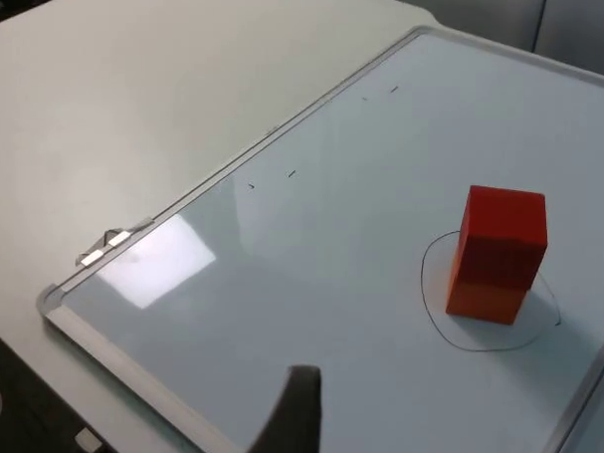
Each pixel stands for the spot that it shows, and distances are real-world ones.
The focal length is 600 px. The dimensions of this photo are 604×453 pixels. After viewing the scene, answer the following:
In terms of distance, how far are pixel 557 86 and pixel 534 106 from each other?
0.169 ft

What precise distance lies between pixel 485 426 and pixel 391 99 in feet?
1.32

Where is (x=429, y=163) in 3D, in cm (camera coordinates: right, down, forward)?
(12.7, -6.3, 61.1)

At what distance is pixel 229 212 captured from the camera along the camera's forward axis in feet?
1.88

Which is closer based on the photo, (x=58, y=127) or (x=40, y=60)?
(x=58, y=127)

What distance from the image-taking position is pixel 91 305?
0.50 m

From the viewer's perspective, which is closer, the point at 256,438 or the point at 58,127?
the point at 256,438

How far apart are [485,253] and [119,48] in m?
0.60

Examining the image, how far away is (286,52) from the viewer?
795 mm

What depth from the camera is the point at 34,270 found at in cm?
53.3

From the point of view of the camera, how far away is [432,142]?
0.64 meters

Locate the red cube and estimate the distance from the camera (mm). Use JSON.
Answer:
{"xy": [502, 236], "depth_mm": 399}

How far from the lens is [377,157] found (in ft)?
2.04

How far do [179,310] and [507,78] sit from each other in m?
0.47

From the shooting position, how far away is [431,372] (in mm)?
438

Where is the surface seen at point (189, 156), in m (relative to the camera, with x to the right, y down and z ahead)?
(-0.119, -0.074, 0.643)

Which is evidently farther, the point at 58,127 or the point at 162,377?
the point at 58,127

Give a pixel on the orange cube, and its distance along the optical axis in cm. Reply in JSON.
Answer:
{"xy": [485, 295], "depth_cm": 44.5}

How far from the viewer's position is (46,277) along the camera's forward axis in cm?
52.7
